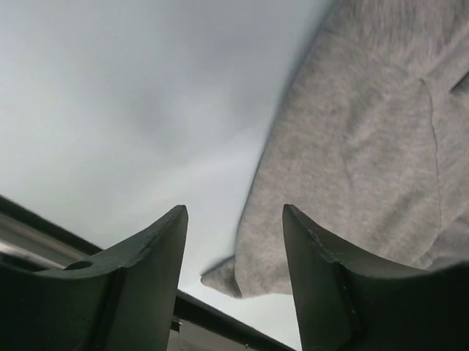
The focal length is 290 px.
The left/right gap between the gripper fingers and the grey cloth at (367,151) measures 3.5 inches to the right.
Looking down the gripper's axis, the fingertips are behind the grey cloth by 1.9 inches.
